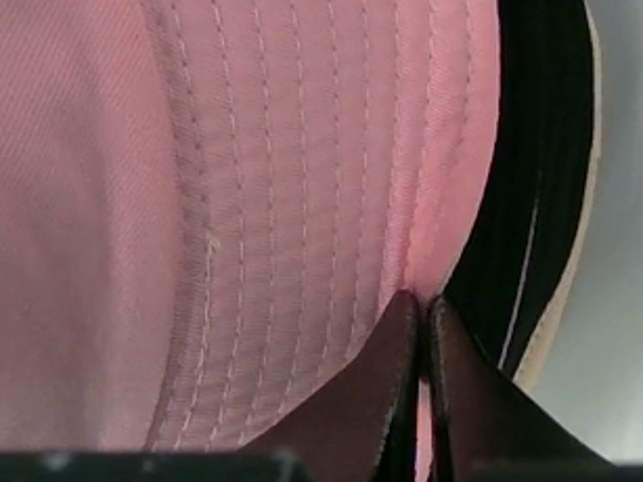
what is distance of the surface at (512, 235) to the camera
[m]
0.161 meters.
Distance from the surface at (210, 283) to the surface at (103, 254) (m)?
0.025 meters.
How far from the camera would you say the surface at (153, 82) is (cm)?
15.9 centimeters.
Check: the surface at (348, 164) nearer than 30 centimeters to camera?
Yes.
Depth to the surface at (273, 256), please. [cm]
15.5 centimeters.
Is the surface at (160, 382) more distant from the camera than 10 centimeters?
Yes.
